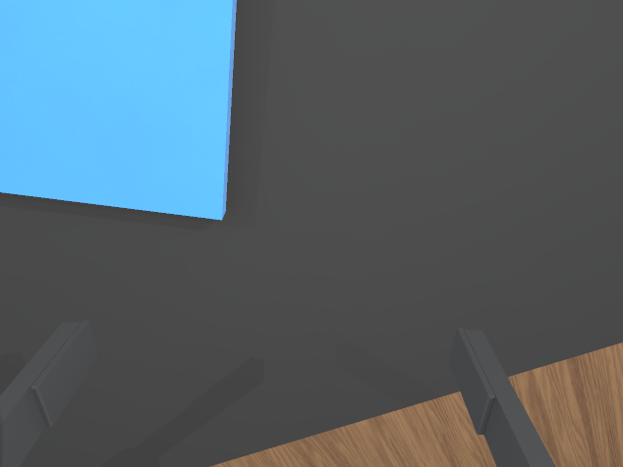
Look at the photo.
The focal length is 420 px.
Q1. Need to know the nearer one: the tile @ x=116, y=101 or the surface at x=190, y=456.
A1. The tile @ x=116, y=101 is closer.

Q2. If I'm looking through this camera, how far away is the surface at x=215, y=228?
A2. Its depth is about 15.6cm.

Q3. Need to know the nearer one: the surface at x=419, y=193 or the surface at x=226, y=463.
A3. The surface at x=419, y=193 is closest.

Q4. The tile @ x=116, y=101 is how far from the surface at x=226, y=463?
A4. Around 182.4cm.

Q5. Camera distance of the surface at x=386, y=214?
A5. That's 15.4cm.

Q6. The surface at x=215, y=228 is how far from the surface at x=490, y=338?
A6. I'd say 12.7cm.

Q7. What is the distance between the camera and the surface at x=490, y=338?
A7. 18.3cm from the camera.

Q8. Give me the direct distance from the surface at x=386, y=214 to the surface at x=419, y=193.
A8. About 1.4cm, straight-line.

